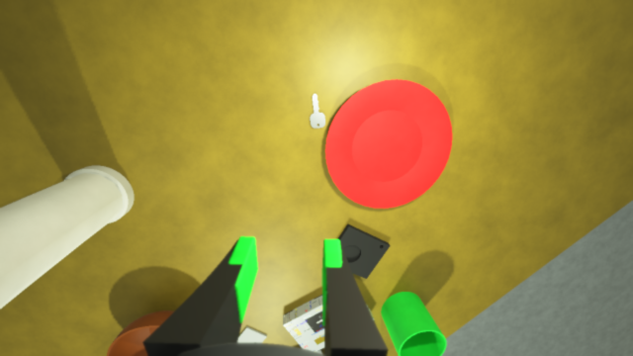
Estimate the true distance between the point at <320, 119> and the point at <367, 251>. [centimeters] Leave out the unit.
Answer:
26
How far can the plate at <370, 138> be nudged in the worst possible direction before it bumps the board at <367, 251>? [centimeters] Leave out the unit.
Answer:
5
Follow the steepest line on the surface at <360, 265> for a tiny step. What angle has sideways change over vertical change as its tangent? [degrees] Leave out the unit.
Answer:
89
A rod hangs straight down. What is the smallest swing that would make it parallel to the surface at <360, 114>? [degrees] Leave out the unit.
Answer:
73
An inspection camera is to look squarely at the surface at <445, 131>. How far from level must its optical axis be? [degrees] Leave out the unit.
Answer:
79
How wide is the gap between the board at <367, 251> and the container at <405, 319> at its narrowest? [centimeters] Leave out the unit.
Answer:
8
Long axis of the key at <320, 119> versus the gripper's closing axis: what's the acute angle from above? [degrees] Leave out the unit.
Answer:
82
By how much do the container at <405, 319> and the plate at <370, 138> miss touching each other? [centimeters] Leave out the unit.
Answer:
21
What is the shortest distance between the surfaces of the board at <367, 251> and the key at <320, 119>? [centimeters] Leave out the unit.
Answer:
18
